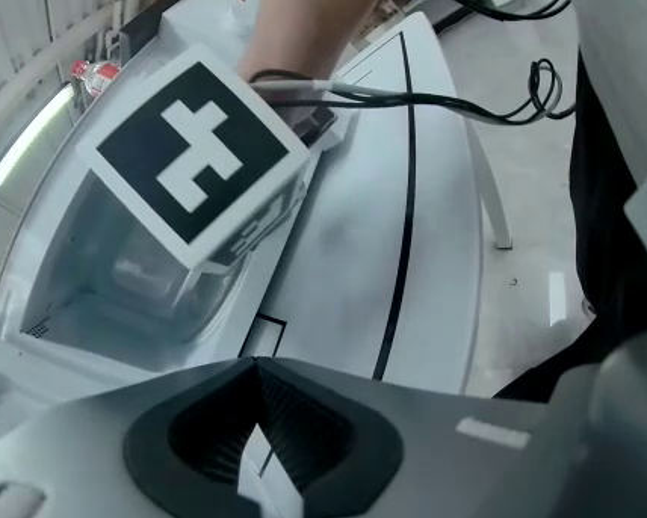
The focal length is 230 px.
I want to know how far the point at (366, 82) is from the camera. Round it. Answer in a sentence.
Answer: It's about 31cm away.
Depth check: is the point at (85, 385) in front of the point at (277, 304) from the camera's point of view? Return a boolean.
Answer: true
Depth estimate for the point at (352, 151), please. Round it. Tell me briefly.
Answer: 27cm.
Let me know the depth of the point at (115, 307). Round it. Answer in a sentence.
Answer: The depth is 30cm.
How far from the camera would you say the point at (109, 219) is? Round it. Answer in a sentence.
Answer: It's roughly 28cm from the lens.
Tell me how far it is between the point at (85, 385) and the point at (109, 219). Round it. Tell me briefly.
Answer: Around 31cm, point to point.
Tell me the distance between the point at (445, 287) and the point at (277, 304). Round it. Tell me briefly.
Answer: Looks like 17cm.
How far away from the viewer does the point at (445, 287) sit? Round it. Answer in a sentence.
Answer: I'd say 14cm.
